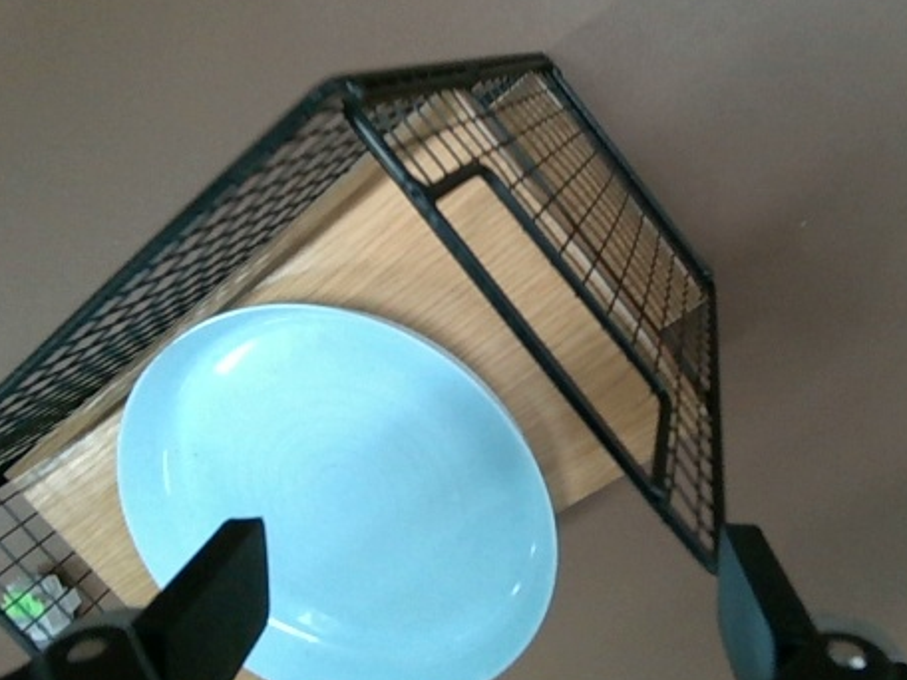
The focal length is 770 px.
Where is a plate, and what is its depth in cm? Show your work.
Location: (323, 420)
Opposite edges: (174, 343), (509, 663)
Span in the image = √((509 − 174)² + (663 − 343)²) = 463 px
Actual span ≈ 17.9 cm
Depth = focal length × actual span / span in the image = 770 × 17.9 / 463 = 29.8 cm
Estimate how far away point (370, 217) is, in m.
0.274
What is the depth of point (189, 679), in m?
0.117
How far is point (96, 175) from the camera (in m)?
0.475
